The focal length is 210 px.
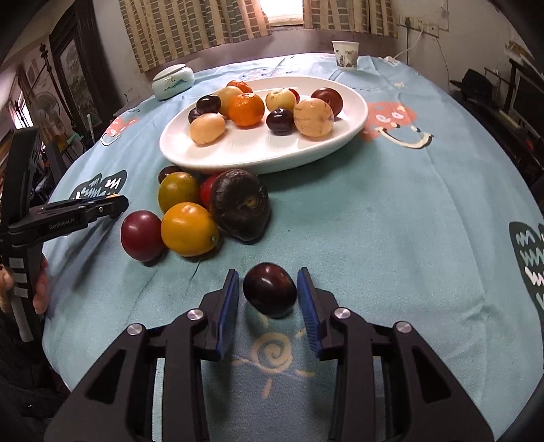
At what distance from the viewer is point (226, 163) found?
15.2cm

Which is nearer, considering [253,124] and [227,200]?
[227,200]

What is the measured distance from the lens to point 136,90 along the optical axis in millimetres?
1119

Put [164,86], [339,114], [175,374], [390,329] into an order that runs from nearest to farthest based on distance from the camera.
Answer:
[175,374]
[390,329]
[339,114]
[164,86]

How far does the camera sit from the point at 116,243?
0.554 feet

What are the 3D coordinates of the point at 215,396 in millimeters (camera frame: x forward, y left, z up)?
(84, 30, -97)

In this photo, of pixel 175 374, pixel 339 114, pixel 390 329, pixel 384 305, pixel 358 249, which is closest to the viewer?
pixel 175 374

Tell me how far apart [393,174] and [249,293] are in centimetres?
15.9

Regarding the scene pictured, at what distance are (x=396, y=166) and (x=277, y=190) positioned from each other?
11.9cm

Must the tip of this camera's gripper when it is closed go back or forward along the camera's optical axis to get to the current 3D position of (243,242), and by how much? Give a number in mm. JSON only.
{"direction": "forward", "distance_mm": 19}

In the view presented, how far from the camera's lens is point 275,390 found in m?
0.084

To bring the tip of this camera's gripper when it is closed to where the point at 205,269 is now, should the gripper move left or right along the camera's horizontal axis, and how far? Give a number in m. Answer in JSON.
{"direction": "left", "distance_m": 0.046}

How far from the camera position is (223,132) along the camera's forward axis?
23.5cm

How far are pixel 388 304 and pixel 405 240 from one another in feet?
0.161

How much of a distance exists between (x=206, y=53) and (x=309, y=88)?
1.127 meters

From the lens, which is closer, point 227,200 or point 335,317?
point 335,317

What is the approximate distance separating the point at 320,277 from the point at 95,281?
0.202 metres

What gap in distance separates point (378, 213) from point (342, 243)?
4.0 centimetres

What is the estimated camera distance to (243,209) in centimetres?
13.5

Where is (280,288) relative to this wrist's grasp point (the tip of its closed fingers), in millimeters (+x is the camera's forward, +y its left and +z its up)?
(-28, -4, 4)

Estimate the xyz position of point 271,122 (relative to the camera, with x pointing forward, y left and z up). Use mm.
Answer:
(210, -2, 109)

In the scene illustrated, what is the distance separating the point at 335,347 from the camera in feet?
0.201

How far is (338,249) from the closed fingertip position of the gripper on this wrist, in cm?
4.8

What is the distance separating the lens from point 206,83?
19.32 inches

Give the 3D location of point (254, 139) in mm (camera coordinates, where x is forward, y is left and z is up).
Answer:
(222, 17, 93)

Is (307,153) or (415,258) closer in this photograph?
(415,258)

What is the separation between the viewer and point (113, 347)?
0.158ft
